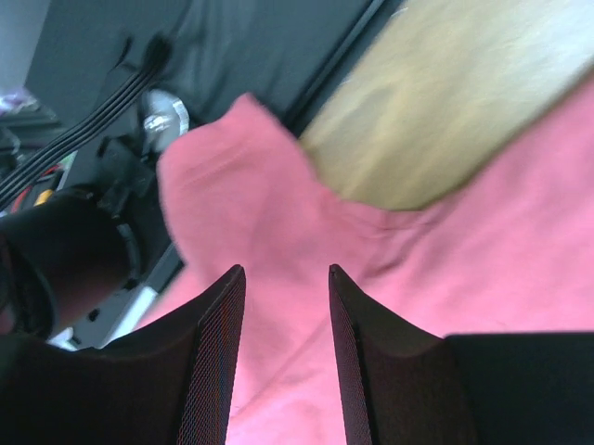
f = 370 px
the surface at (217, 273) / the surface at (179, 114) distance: 0.079 meters
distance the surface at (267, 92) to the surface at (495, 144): 0.097 meters
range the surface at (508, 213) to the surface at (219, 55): 0.142 meters
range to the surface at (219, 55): 0.162 meters
